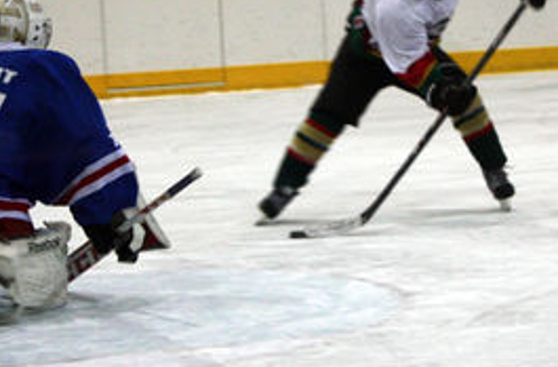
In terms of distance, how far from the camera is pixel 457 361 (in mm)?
6104

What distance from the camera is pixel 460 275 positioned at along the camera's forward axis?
7.79 m

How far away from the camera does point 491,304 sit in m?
7.09

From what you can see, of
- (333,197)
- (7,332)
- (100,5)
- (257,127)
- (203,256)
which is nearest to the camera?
(7,332)

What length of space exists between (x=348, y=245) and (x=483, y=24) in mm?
9626

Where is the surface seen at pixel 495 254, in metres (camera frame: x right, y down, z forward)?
(0.56, 0.18, 8.29)

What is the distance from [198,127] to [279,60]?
3.34 meters

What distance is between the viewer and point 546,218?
9.33m

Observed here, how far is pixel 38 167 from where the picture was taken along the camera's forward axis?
23.7 ft

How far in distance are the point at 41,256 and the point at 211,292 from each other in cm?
69

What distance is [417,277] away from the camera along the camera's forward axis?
7.79m

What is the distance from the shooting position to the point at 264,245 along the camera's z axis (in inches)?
353

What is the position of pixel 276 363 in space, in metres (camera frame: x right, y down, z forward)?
(0.00, 0.34, 6.18)

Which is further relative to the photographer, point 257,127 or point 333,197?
point 257,127

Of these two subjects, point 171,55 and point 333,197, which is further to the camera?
point 171,55

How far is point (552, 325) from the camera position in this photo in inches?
260

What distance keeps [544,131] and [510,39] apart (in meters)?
5.31

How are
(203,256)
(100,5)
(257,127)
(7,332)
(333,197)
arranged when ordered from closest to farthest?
(7,332), (203,256), (333,197), (257,127), (100,5)

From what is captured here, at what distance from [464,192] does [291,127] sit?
4.03m

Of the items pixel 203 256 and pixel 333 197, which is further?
pixel 333 197

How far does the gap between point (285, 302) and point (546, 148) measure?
16.9ft

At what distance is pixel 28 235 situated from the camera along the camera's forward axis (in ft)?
23.8

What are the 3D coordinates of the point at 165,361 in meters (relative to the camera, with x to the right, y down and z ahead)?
(-0.22, 0.35, 6.32)
